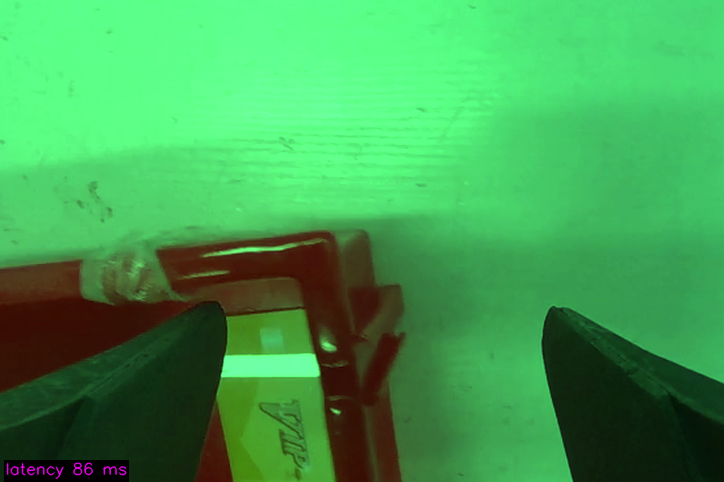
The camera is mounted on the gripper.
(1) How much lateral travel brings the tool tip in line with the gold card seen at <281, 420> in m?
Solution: left 0.040 metres
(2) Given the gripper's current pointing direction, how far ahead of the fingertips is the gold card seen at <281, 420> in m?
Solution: 0.009 metres
